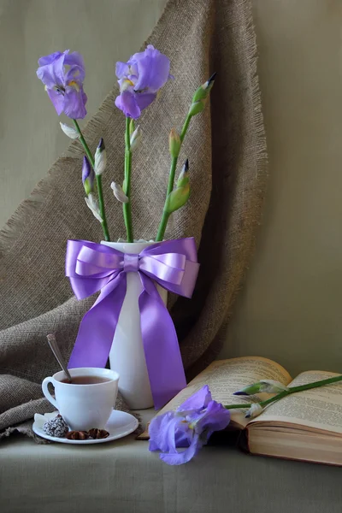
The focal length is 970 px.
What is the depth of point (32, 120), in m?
1.615
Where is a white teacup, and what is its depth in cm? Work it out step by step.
Pixel: (84, 397)
Edges: (44, 394), (115, 398)
Size in pixels = sqrt((115 - 44)**2 + (398 - 394)**2) = 71 px
True size ~ 9.0 cm
Depth = focal length * true size / size in pixels = 970 * 9.0 / 71 = 123.0 cm
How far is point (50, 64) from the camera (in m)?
1.289
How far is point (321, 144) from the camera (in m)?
1.578
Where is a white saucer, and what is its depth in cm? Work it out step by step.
Pixel: (112, 427)
Edges: (33, 429), (138, 425)
Size in pixels = sqrt((138 - 33)**2 + (429 - 425)**2) = 105 px
True size ~ 13.5 cm
Depth = focal length * true size / size in pixels = 970 * 13.5 / 105 = 124.7 cm
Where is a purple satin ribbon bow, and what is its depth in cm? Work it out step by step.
Pixel: (151, 306)
Edges: (115, 250), (162, 405)
Size in pixels = sqrt((162 - 115)**2 + (405 - 250)**2) = 162 px
True size ~ 22.8 cm
Depth = focal length * true size / size in pixels = 970 * 22.8 / 162 = 136.5 cm
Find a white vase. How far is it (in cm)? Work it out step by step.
Pixel: (132, 336)
Edges: (128, 242), (133, 408)
Size in pixels = sqrt((133 - 128)**2 + (408 - 242)**2) = 166 px
True size ~ 23.6 cm
Depth = focal length * true size / size in pixels = 970 * 23.6 / 166 = 137.9 cm
